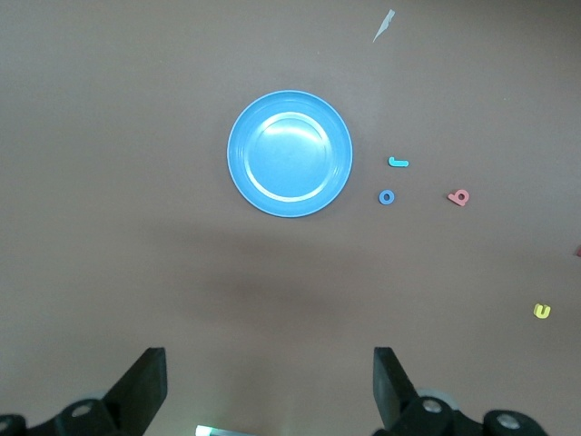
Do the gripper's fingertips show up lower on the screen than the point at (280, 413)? no
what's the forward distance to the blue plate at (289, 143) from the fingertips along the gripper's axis 0.419 m
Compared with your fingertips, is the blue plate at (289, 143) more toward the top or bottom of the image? top
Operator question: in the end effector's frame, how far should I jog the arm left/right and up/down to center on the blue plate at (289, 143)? right 0.003 m, up 0.153 m
